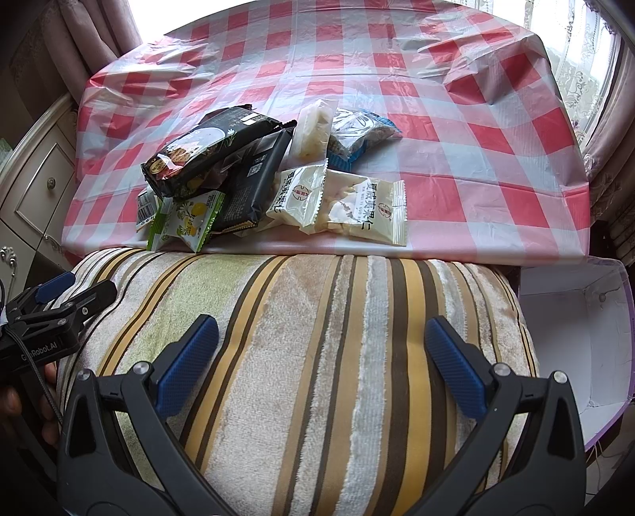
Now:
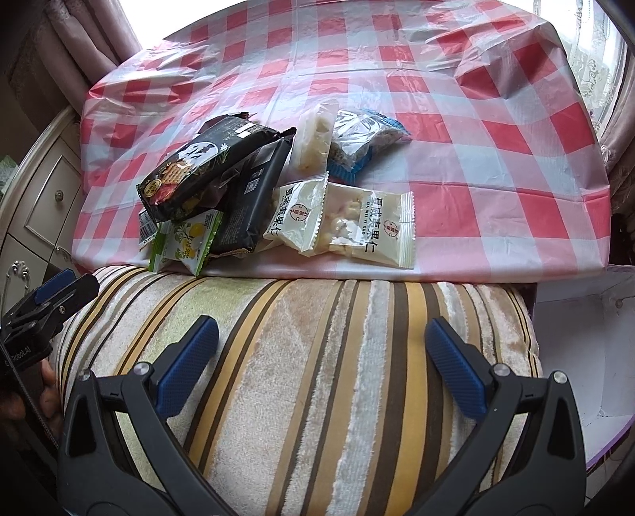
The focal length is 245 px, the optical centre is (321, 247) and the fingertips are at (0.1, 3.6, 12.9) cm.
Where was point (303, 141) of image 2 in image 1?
[304, 131]
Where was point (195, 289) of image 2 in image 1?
[198, 261]
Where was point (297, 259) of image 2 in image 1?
[297, 236]
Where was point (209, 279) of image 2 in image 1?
[210, 255]
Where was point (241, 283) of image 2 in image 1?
[244, 257]
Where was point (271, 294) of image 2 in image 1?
[275, 264]
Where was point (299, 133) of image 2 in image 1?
[300, 125]
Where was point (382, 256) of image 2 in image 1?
[377, 233]
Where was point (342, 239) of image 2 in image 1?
[340, 218]
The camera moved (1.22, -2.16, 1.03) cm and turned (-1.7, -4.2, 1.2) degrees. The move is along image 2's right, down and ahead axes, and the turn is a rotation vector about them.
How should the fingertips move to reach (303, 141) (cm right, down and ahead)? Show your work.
Same point in image 1: (304, 131)
Lens distortion: too large to triangulate
Estimated depth: about 19.3 cm
Right of the camera: about -1.6 cm
Down from the camera: about -8.9 cm
From the fingertips = (right, down, depth) - fingertips = (-1.6, -8.9, 19.3) - (0.1, 3.6, 12.9) = (-1.7, -12.5, 6.4) cm
Is that point where the fingertips would close? no
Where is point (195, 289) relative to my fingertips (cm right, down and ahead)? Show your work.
Same point in image 1: (198, 261)
Lens distortion: too large to triangulate
Estimated depth: about 14.9 cm
Right of the camera: about -8.5 cm
Down from the camera: about 2.9 cm
From the fingertips = (right, down, depth) - fingertips = (-8.5, 2.9, 14.9) - (0.1, 3.6, 12.9) = (-8.6, -0.7, 2.0) cm
Is that point where the fingertips would close? no
